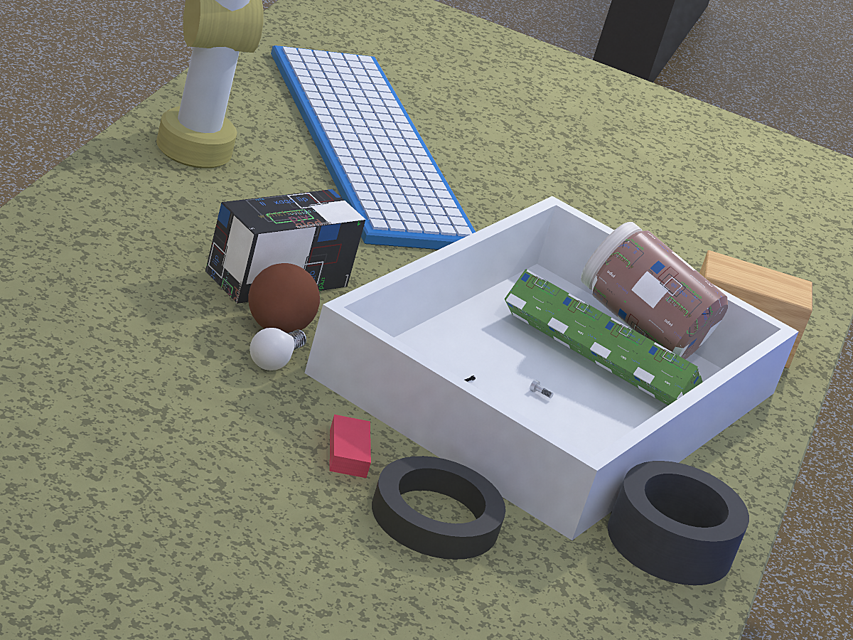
Question: Is the roll of tape at (430, 530) nearer to the camera than the jar, or the other way round?
Answer: The roll of tape

Question: How much is the width of the roll of tape at (430, 530)? (Unit: metres) A rough figure will do.
Answer: 0.1 m

Question: With the gripper opened to 0.02 m, will the bulb fit between the fingers?
Answer: Nope

Question: what depth is the bulb at
(Unit: metres) A rough figure will do.
Answer: 1.9 m

